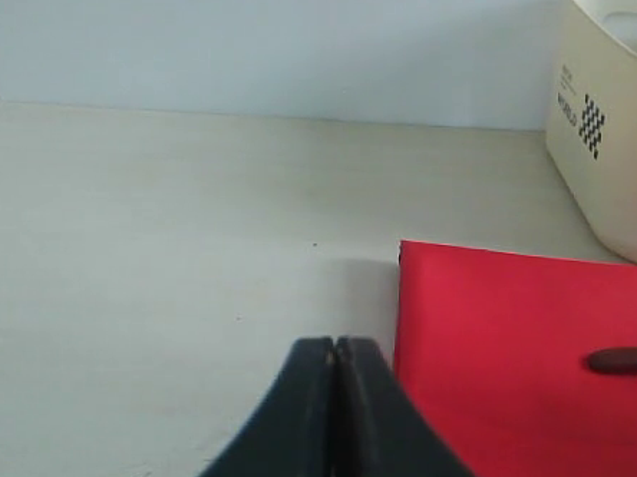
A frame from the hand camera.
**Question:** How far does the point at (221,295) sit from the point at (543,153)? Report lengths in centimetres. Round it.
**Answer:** 34

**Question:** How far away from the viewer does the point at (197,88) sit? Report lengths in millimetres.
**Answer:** 689

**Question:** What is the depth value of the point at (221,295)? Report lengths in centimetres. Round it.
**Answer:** 46

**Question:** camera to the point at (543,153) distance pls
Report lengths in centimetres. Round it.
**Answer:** 64

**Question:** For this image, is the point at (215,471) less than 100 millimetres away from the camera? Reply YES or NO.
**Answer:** YES

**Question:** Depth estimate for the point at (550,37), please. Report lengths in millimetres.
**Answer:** 631

